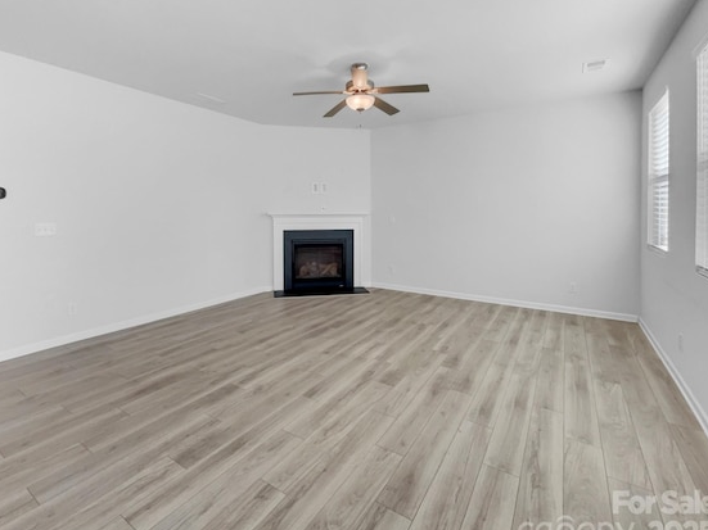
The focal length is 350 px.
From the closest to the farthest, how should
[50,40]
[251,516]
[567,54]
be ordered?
1. [251,516]
2. [50,40]
3. [567,54]

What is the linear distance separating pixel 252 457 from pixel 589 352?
123 inches

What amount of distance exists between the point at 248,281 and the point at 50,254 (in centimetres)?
264

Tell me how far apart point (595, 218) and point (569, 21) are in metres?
2.60

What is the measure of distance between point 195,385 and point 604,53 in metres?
4.48

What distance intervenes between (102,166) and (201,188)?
1.24 metres

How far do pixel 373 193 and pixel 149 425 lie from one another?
4878 mm

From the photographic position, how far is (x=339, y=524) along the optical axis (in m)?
1.45

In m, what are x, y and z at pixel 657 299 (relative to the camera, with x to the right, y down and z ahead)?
(2.86, 0.32, 3.46)

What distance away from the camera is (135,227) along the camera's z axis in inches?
156

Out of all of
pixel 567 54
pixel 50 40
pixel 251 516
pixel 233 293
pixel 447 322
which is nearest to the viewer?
pixel 251 516

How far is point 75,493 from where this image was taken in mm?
1553

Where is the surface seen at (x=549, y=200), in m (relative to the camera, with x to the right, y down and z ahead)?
(2.56, -0.86, 4.72)

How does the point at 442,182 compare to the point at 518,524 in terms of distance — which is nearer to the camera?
the point at 518,524

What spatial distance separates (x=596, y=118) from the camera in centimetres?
436

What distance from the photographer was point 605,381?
2782 millimetres

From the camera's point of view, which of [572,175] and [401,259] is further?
[401,259]

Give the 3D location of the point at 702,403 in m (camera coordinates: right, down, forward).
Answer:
(2.12, 0.84, 2.27)

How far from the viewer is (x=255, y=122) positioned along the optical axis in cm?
536

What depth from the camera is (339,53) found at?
3.03 meters

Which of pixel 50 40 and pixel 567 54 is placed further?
pixel 567 54

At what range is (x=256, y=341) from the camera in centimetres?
352

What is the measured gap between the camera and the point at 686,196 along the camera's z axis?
2.59 metres
